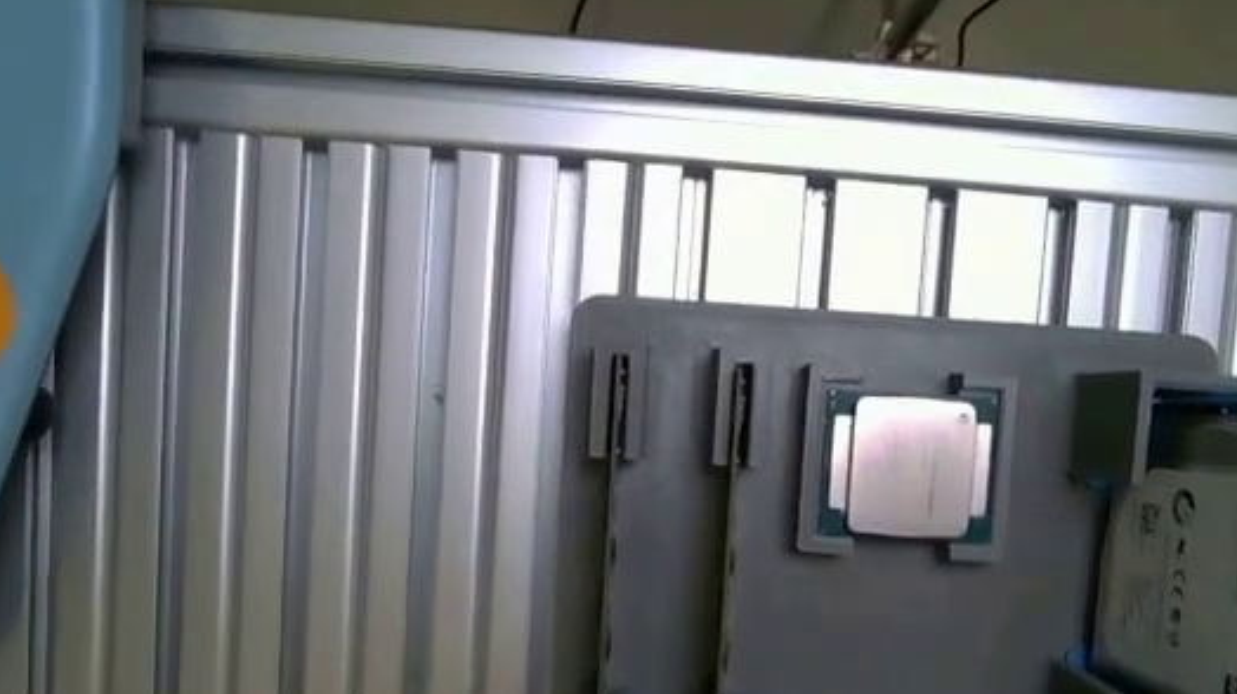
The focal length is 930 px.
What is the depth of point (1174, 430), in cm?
26.0
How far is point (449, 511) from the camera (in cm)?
29.9
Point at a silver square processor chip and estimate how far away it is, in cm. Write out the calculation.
Position in the image: (910, 440)
Edges: (909, 537), (916, 398)
Size in the image = sqrt((916 - 909)^2 + (537 - 398)^2) = 139 px
Real size ≈ 4.2 cm
Distance = focal length * real size / size in the image = 930 * 4.2 / 139 = 28.1 cm
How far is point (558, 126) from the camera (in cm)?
29.2
